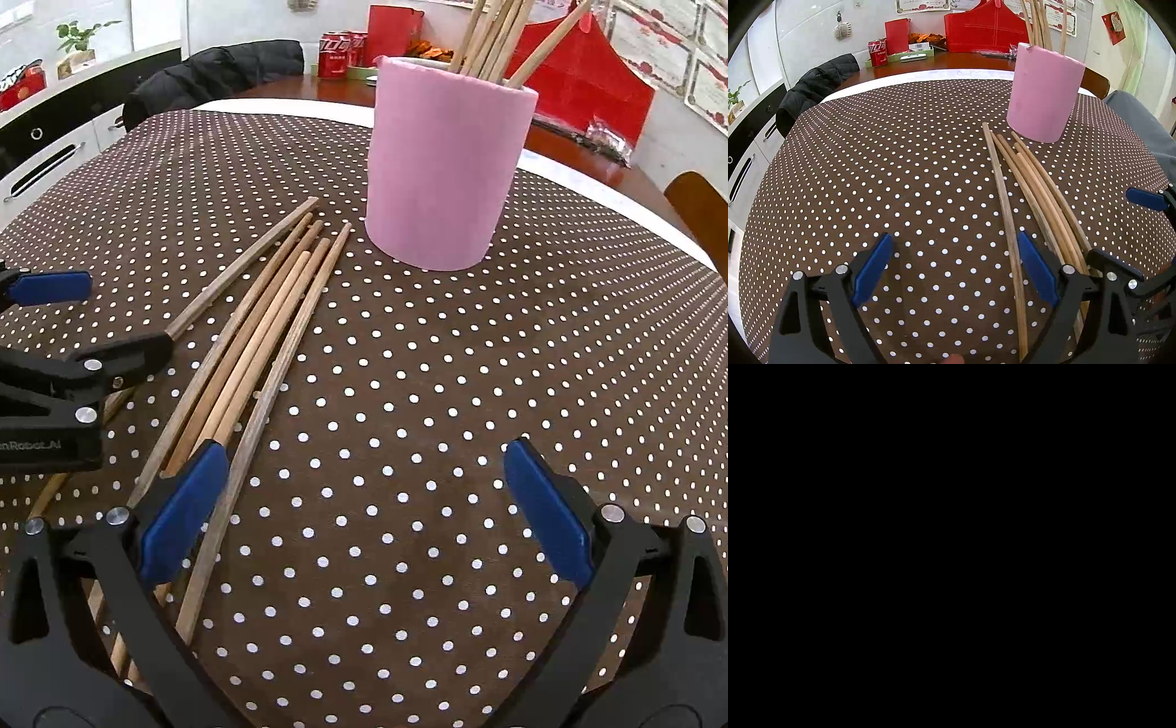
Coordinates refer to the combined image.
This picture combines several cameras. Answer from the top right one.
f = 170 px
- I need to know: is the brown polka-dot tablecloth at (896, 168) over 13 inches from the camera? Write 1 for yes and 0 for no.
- 0
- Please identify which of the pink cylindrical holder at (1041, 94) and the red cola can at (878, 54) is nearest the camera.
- the pink cylindrical holder
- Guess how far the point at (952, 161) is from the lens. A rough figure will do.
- ~0.17 metres
